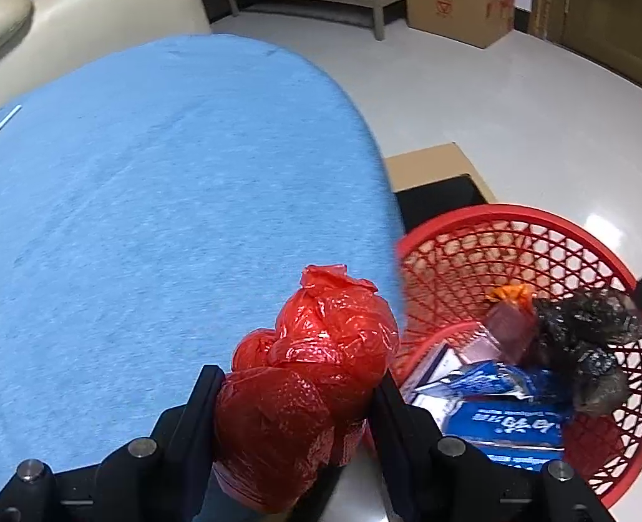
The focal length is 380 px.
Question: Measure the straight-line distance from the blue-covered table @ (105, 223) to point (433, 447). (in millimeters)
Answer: 279 mm

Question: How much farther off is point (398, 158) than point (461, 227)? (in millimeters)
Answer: 216 mm

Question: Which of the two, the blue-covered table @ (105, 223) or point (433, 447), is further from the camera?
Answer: The blue-covered table @ (105, 223)

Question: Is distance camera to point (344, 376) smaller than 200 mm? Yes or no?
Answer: Yes

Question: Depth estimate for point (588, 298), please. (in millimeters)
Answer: 254 mm

